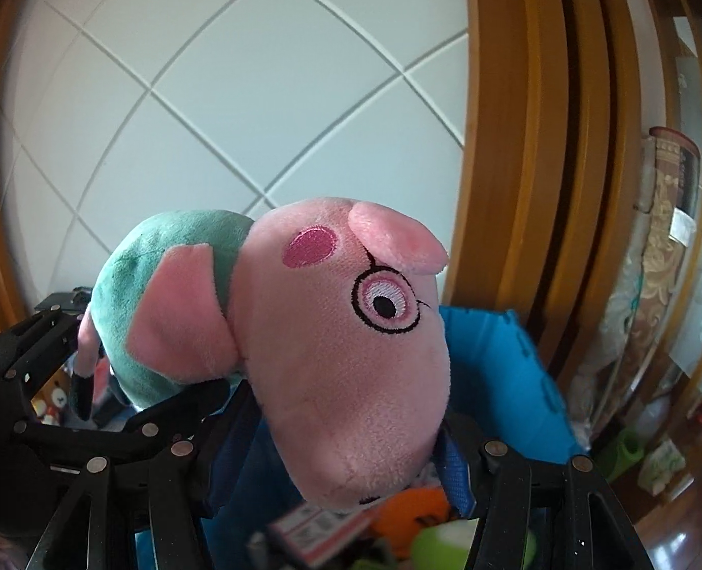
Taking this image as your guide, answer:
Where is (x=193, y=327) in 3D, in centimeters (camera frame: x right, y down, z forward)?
(-5.3, 1.4, 9.4)

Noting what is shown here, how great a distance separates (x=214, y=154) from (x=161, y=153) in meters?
0.146

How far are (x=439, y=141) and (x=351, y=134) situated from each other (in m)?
0.199

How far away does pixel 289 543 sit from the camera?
11.21 inches

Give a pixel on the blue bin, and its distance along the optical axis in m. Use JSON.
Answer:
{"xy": [513, 384], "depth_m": 0.417}

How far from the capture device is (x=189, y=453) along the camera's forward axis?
0.067m

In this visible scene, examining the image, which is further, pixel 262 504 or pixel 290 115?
pixel 290 115

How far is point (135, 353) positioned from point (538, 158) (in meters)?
0.674

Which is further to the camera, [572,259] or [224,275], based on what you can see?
[572,259]

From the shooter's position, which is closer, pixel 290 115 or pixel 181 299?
pixel 181 299

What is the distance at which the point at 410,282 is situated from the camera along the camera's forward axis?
0.313 ft

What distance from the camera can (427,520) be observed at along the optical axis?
11.55 inches

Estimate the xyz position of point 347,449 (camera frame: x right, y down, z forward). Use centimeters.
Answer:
(-0.1, 4.7, 8.1)

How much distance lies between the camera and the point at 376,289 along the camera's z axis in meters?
0.091

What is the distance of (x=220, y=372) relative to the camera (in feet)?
0.319

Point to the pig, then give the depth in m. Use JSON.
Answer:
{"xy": [346, 343], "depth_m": 0.088}

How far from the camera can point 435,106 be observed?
601 mm

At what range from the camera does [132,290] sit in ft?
0.339

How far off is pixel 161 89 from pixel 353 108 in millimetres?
465
